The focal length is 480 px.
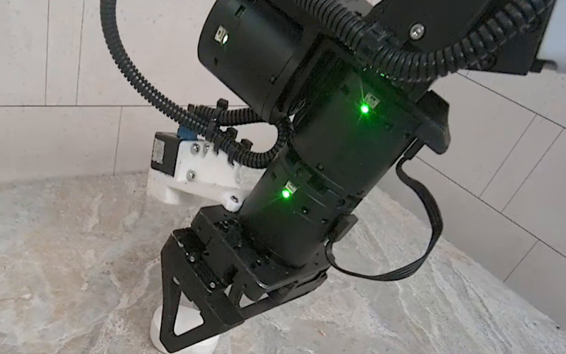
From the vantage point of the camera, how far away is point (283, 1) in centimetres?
27.4

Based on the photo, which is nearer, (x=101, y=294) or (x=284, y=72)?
(x=284, y=72)

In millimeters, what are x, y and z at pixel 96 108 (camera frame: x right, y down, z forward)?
(-228, -78, 573)

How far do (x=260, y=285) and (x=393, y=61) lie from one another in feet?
0.418

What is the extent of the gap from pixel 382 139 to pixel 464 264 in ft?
1.559

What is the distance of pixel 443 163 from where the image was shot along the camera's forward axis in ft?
2.778

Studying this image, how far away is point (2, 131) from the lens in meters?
0.503

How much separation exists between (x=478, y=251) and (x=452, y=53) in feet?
2.026

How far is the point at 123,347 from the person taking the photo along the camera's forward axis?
345 mm

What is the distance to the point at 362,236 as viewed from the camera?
673mm

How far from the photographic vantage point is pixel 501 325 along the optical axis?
1.940 ft

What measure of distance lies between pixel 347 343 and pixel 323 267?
0.155 meters

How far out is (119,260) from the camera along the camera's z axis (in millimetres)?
429

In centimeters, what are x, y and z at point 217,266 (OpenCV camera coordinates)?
(-4.2, 5.3, 29.4)

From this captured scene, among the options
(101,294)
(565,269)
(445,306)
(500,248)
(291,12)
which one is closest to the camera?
(291,12)

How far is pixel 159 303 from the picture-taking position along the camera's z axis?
0.401m

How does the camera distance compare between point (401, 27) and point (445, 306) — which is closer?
point (401, 27)

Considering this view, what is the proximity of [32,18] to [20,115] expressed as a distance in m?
0.096

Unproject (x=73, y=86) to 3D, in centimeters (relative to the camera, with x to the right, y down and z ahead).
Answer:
(-24.3, -9.7, 54.2)

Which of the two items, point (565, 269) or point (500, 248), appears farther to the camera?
point (500, 248)

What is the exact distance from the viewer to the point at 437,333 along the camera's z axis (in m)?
0.523

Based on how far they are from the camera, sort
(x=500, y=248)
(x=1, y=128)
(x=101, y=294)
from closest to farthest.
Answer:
(x=101, y=294) < (x=1, y=128) < (x=500, y=248)

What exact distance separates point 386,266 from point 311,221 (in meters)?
0.361
